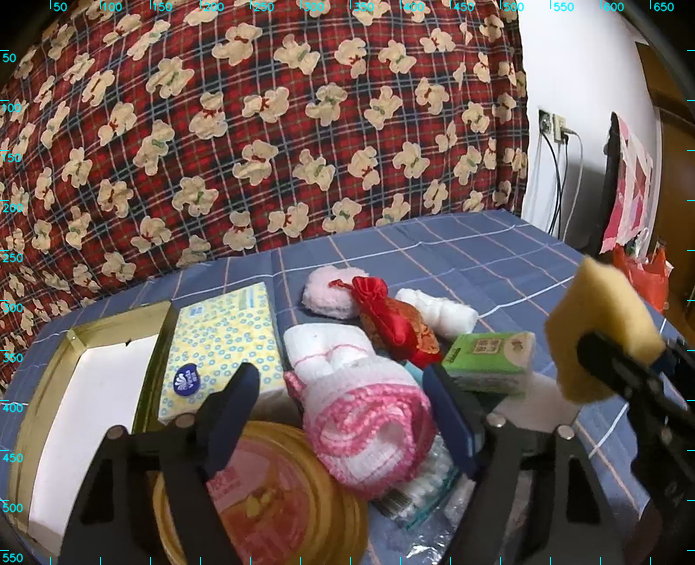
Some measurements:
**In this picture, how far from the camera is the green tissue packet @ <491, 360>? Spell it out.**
one hundred fifty-eight millimetres

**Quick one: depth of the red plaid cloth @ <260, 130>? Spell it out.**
three hundred thirty-four millimetres

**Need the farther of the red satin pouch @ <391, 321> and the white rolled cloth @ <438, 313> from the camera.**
the white rolled cloth

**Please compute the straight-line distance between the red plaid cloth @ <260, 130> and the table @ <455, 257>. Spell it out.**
three hundred fifty-three millimetres

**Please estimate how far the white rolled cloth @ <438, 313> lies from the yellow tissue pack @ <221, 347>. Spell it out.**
one hundred eighty-one millimetres

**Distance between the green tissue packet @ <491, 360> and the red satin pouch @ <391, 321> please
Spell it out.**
seventy-seven millimetres

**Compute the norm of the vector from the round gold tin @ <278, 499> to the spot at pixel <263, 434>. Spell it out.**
thirty-seven millimetres

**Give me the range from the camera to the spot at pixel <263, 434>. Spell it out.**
one hundred twenty millimetres

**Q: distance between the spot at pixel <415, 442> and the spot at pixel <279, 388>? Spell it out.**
eighty-four millimetres

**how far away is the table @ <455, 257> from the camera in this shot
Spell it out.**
three hundred sixty-eight millimetres

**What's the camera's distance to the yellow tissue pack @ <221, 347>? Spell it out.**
one hundred seventy-three millimetres

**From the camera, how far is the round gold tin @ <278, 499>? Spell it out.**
ninety millimetres

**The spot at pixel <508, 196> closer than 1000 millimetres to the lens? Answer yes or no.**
yes

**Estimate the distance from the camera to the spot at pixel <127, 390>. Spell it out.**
one hundred ninety-three millimetres

